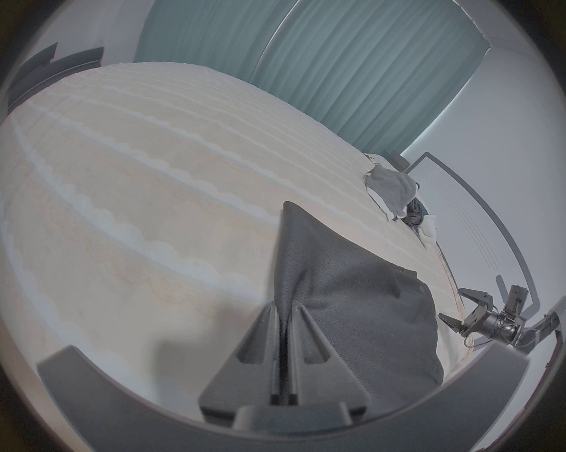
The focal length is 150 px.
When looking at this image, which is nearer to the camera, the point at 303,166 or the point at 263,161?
the point at 263,161

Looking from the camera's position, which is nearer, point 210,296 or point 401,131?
point 210,296

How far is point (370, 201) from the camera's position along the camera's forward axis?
0.38 meters

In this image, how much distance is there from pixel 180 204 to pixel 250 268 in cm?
7.9

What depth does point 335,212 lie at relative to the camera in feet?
0.77

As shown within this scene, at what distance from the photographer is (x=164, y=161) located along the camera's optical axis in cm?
12.7

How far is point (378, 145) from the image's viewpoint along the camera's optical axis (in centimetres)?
138.4

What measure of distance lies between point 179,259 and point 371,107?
179.3 cm

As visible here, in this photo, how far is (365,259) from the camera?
0.16m

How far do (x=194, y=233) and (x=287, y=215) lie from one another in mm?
89

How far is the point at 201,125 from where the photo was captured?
0.641 ft

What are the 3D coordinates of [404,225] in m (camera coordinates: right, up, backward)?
(0.466, 0.004, -0.492)

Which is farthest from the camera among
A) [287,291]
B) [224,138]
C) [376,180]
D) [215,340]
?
[376,180]

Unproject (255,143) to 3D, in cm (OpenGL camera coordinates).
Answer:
(-4.7, 14.1, -24.0)

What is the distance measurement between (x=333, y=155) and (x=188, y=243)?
50.8cm

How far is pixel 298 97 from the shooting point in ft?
3.80

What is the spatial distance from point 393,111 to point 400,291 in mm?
1775

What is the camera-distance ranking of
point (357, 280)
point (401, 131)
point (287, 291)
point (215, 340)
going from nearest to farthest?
point (215, 340), point (287, 291), point (357, 280), point (401, 131)

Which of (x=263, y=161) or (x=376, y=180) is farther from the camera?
(x=376, y=180)

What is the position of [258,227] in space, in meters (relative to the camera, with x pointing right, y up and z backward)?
(-0.022, -0.001, -0.141)

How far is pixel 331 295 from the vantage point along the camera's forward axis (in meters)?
0.12

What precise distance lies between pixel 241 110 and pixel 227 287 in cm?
41.2

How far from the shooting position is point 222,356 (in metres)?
0.07
